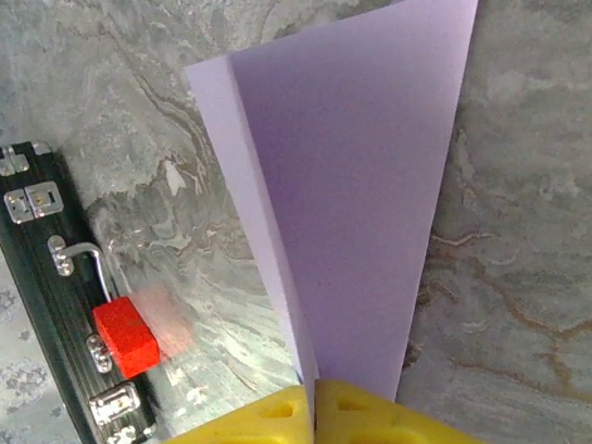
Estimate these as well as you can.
From the end effector fingertips to the black case at pixel [57, 297] it is 40.0 cm.
